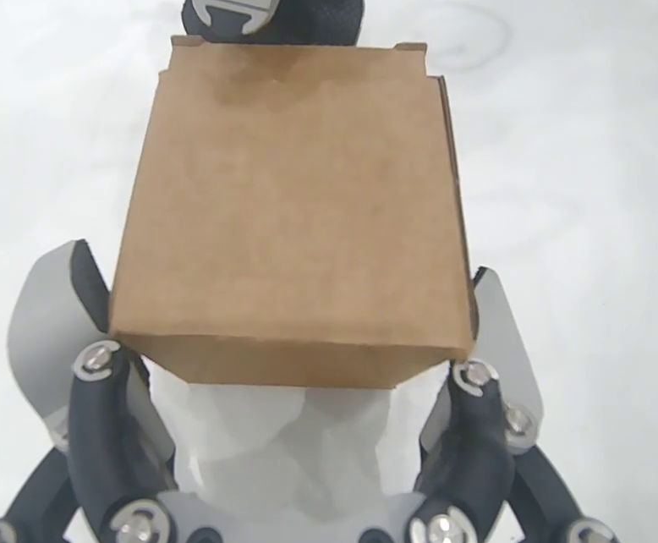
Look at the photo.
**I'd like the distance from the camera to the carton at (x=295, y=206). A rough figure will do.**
4 inches

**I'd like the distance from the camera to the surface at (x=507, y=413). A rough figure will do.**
3 inches

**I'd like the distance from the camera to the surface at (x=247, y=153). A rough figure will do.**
4 inches

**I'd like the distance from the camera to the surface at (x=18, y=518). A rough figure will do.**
3 inches

